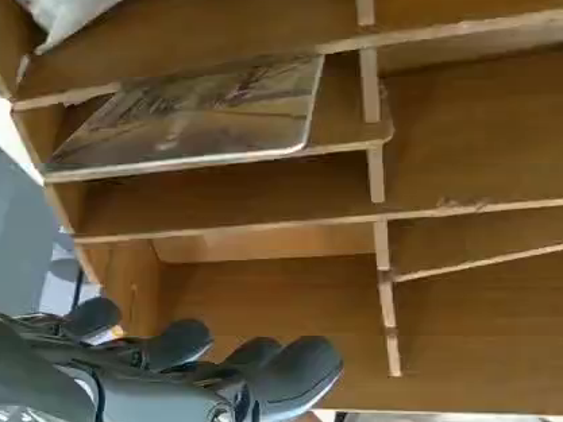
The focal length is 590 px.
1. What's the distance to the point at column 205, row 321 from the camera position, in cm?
24.1
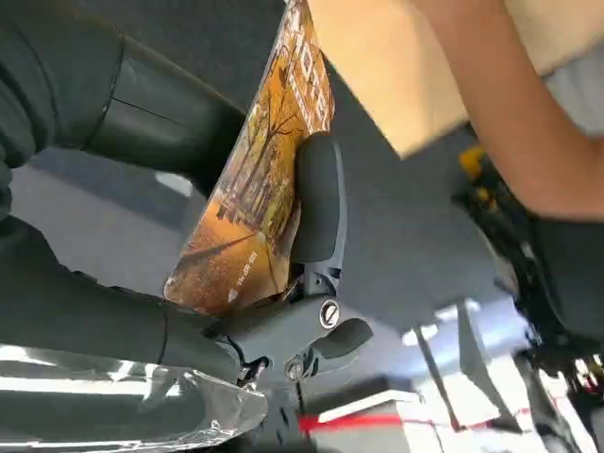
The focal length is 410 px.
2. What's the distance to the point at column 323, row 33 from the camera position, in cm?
38.7
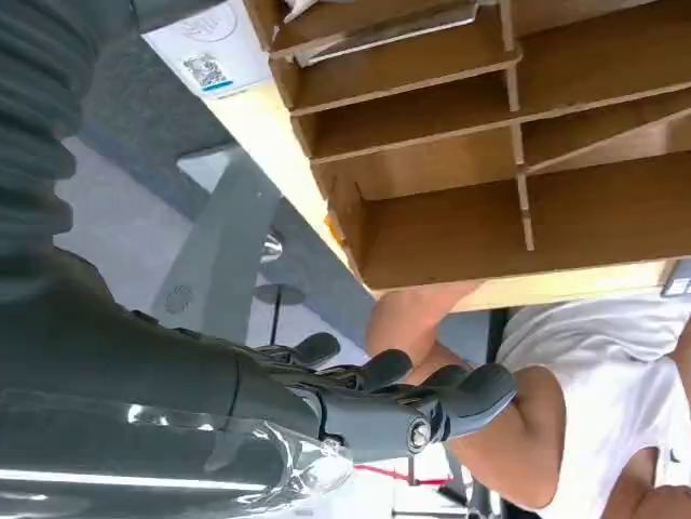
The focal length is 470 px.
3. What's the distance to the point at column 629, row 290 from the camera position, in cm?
56.1
